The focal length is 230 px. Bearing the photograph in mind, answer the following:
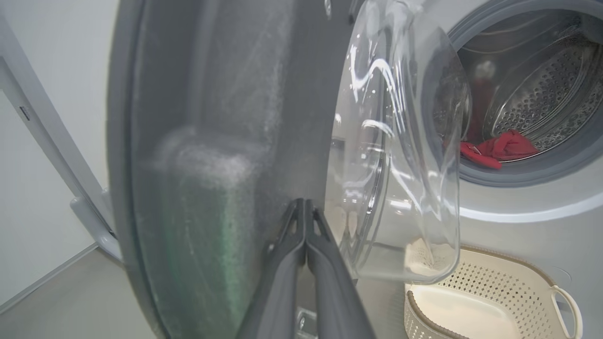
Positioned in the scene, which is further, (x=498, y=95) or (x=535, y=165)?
(x=498, y=95)

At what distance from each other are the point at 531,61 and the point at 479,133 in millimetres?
209

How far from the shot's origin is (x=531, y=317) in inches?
16.57

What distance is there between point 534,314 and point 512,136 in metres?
0.348

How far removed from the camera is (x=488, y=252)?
1.516ft

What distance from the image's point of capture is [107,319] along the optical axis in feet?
1.707

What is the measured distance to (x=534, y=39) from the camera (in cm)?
48.0

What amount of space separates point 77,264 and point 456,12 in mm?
1039

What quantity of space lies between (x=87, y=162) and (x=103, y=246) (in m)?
0.236

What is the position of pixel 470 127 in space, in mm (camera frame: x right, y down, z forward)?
(504, -117, 668)

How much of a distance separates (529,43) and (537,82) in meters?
0.104

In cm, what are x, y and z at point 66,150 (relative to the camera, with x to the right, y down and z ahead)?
(-52.6, -3.7, 50.0)

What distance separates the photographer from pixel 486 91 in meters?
0.611

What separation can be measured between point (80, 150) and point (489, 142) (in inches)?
35.62

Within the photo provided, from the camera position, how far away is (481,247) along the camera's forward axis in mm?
471

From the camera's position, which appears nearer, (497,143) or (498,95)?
(497,143)

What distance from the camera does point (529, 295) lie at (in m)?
0.433

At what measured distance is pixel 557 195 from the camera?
0.379 m

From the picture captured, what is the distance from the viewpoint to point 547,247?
41.2cm

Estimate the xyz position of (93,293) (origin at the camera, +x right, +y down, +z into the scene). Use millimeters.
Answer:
(-523, 322, 563)

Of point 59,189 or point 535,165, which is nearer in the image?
point 535,165
